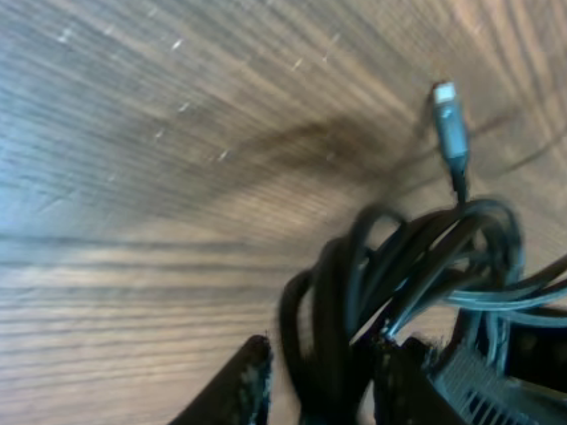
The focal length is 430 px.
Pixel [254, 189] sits 16 cm from the camera.
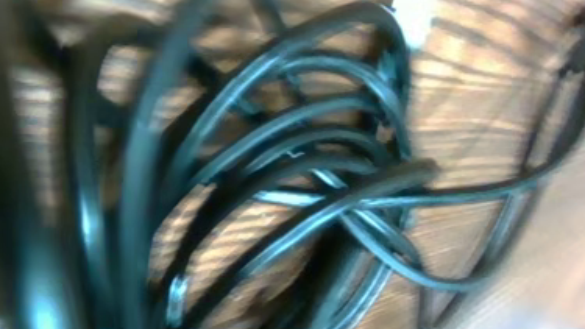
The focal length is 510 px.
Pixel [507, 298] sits 38 cm from the camera.
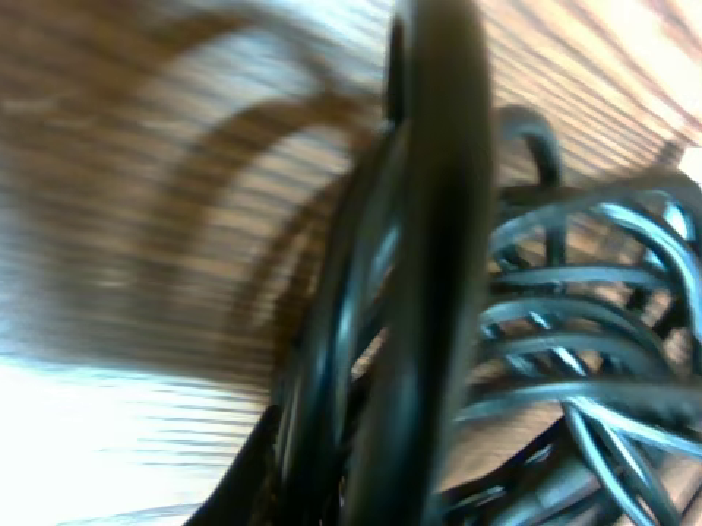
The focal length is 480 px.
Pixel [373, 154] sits 8 cm from the camera.
